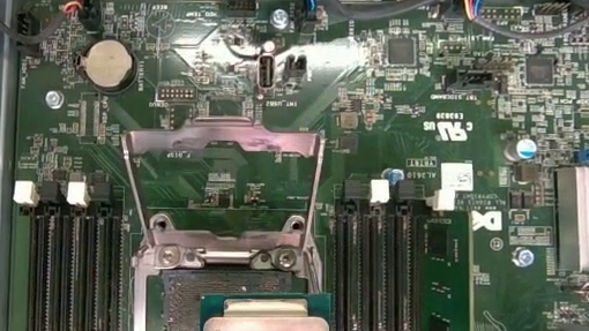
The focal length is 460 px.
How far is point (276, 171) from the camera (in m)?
0.189
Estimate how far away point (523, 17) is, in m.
0.193
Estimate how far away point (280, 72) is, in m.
0.192
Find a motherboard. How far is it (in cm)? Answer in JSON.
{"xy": [224, 147], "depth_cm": 19.1}
